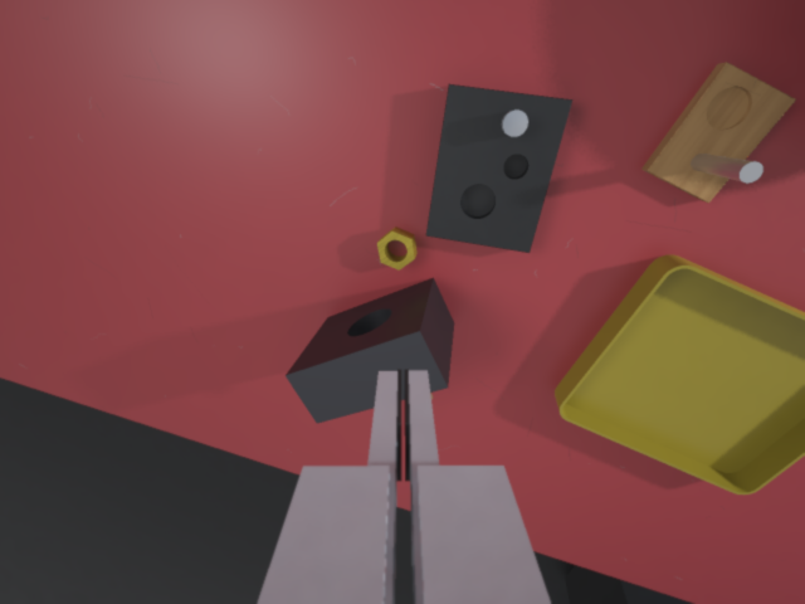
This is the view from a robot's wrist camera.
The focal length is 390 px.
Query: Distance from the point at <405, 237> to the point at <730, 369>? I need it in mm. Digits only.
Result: 261
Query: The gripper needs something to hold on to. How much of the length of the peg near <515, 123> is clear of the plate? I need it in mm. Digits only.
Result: 14
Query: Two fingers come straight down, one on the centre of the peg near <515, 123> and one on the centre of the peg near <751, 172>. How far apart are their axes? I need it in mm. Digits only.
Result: 113
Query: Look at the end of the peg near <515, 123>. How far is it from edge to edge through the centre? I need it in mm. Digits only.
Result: 14
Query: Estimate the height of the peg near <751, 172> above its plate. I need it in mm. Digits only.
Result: 48
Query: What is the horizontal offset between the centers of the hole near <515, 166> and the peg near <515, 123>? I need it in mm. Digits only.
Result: 25
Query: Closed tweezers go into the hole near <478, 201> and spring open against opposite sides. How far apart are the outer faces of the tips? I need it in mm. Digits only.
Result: 23
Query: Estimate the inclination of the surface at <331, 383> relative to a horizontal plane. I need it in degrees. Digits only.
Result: 0
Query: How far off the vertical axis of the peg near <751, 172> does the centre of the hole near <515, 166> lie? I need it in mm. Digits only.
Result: 106
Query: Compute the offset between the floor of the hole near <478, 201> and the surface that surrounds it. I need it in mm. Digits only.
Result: 8
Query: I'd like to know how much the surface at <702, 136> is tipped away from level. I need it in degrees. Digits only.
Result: 0
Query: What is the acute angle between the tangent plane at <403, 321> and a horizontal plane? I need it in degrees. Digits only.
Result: 90
